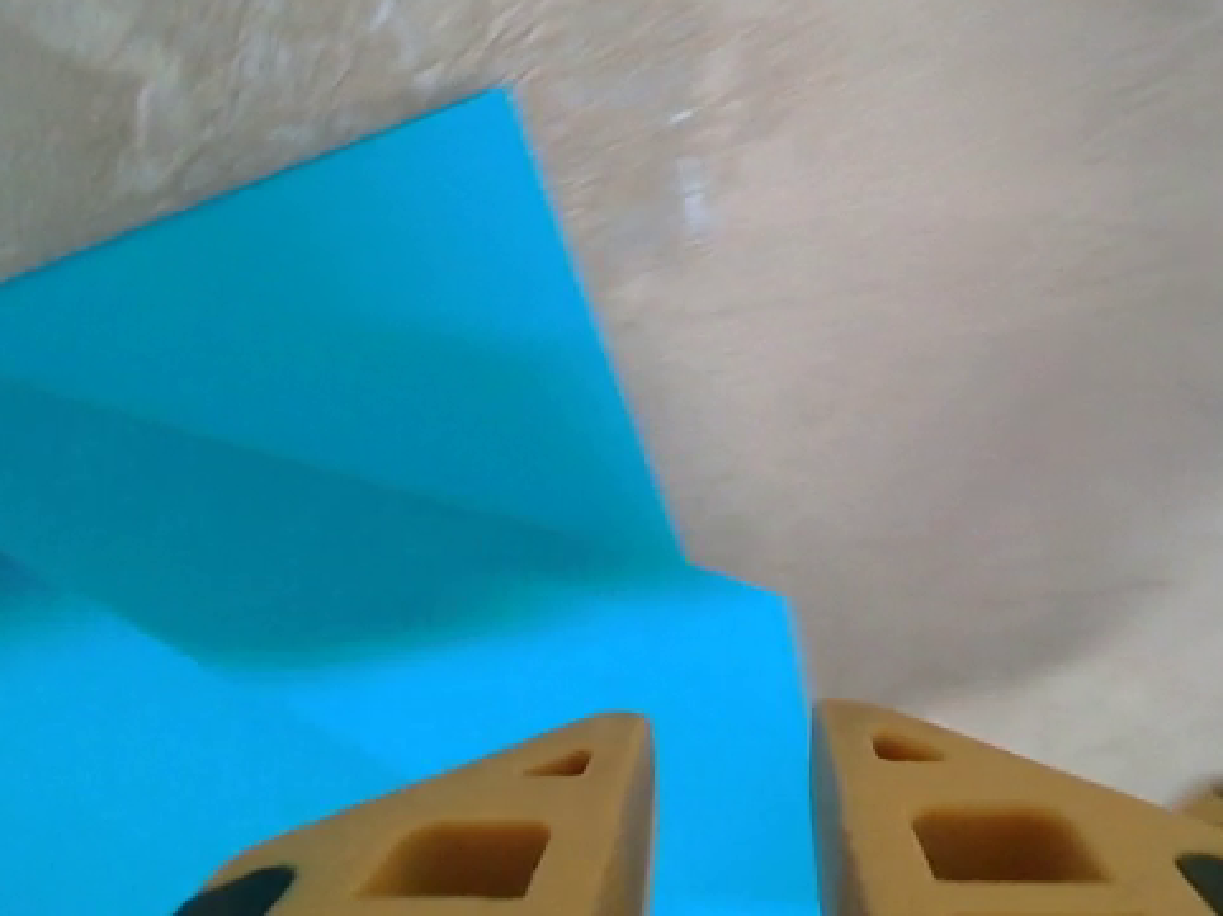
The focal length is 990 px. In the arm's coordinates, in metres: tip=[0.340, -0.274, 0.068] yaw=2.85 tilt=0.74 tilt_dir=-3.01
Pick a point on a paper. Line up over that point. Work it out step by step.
Paper: pixel (298, 549)
Where the gripper would land: (473, 584)
Gap right in the picture ≈ -0.022 m
Gap up in the picture ≈ 0.010 m
Picture right, in the arm's axes = (cos(yaw), sin(yaw)) = (cos(2.85), sin(2.85)) = (-0.958, 0.287)
Picture up, in the arm's axes = (-sin(yaw), cos(yaw)) = (-0.287, -0.958)
Move = gap right * picture right + gap up * picture up = -0.022 * (-0.958, 0.287) + 0.010 * (-0.287, -0.958) = (0.018, -0.016) m
Goal = tip + move = (0.340, -0.274) + (0.018, -0.016) = (0.358, -0.290) m
Distance to move = sqrt(0.018^2 + (-0.016)^2) = 0.024 m
Already lined up (within 0.02 m)? 0.024 >= 0.02, so no
